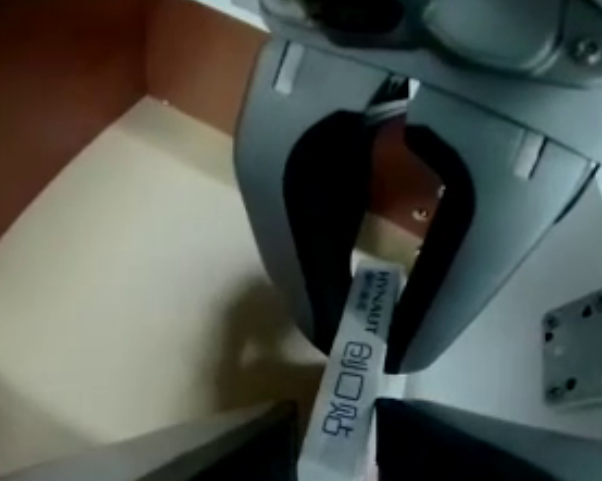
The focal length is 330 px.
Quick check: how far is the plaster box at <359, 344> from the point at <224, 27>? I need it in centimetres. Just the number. 20.6
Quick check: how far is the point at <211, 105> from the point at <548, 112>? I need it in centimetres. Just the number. 23.4
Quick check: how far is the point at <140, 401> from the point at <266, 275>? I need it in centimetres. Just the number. 11.3
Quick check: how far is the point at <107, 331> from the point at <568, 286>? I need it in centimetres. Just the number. 23.9
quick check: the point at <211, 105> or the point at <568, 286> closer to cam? point at <568, 286>
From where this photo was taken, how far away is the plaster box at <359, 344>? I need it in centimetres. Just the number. 13.2
